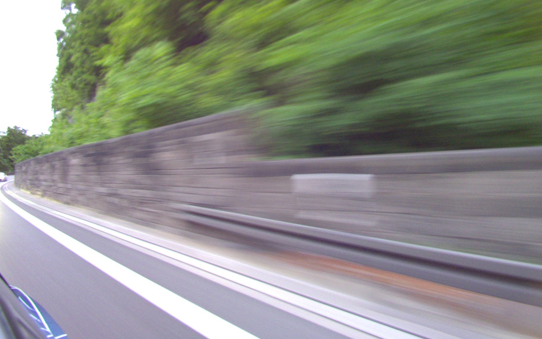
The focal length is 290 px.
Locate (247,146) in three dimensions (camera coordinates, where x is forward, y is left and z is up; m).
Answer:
(5.18, 0.43, 0.39)

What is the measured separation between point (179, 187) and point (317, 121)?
386cm

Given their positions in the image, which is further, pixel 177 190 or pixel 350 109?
pixel 177 190

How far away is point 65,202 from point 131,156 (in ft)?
23.7

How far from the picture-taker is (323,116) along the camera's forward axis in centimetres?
661

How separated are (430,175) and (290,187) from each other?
78.3 inches

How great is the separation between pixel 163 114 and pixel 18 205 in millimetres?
9780

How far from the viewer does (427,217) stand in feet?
12.3

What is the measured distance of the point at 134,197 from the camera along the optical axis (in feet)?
26.3

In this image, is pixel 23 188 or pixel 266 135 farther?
pixel 23 188

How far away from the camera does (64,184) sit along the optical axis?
44.2 feet

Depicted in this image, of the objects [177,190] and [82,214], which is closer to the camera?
[177,190]

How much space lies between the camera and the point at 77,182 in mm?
11983

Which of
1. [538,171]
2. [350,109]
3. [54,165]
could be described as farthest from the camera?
[54,165]

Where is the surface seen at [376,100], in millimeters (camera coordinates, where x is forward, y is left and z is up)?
(6449, -2341, 1493)

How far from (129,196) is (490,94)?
864cm

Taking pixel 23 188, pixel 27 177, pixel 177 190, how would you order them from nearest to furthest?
pixel 177 190 → pixel 27 177 → pixel 23 188

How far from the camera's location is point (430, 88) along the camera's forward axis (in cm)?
522

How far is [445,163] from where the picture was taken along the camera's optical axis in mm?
3754

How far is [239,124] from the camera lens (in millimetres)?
5253

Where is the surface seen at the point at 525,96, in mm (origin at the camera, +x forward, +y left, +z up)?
(5009, -4357, 1220)

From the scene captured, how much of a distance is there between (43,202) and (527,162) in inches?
753

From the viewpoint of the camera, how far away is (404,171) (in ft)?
12.9
